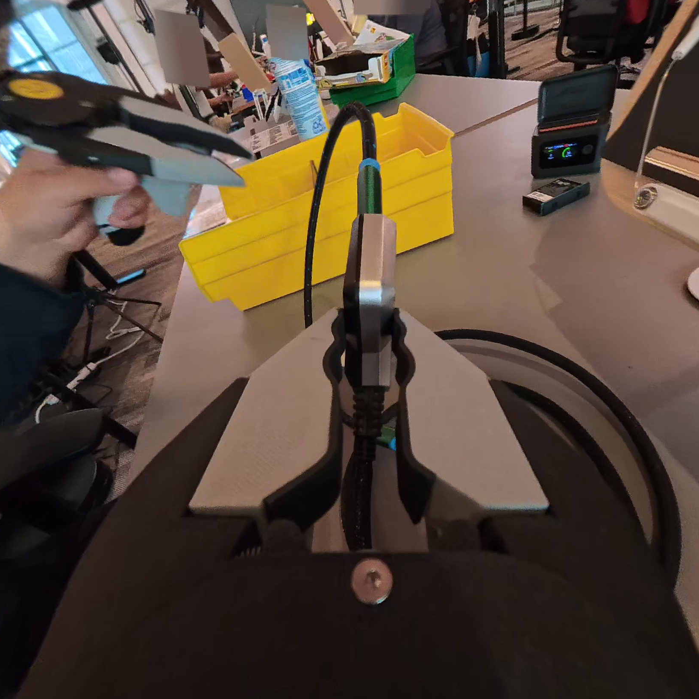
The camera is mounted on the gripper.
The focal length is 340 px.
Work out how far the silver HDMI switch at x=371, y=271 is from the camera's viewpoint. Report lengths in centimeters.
12.4cm.
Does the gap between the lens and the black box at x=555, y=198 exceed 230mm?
Yep.
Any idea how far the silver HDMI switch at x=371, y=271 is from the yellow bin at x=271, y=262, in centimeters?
26.2cm.
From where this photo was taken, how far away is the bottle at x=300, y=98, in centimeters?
79.8cm.
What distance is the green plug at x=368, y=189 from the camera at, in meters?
0.137m.
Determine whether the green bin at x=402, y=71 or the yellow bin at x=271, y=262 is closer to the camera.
The yellow bin.
